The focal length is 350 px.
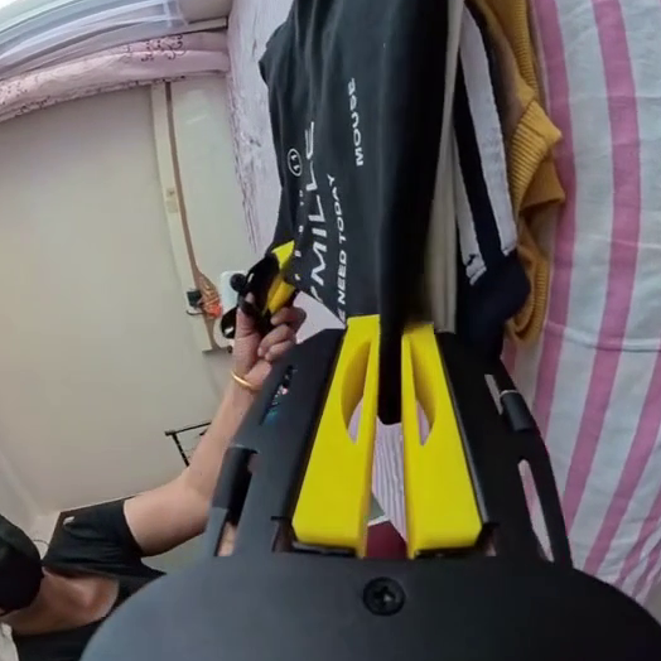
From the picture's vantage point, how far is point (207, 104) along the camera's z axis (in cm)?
209.9

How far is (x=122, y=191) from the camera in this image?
6.934 feet

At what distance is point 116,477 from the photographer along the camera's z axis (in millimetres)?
2468

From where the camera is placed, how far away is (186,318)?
8.075 ft

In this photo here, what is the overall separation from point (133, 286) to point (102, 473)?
1502 mm

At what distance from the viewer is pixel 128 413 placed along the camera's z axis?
241.9 cm

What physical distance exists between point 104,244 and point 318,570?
2.68 meters

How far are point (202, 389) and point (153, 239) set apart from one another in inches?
44.98

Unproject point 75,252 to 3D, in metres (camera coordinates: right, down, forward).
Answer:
(-1.773, -0.507, 2.074)

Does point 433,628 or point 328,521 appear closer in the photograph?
point 433,628

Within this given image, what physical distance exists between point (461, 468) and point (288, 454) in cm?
3.7

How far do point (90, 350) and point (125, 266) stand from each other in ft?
2.10

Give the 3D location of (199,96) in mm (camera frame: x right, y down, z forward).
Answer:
(-956, -1579, 2060)

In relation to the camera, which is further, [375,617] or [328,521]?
[328,521]

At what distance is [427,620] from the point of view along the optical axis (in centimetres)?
4.0

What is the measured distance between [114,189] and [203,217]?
674mm

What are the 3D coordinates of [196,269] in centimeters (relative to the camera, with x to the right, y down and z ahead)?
(-96.1, -42.5, 241.7)

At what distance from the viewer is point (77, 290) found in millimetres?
2127

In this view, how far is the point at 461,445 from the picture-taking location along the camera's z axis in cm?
7.2

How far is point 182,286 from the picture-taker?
2405 mm
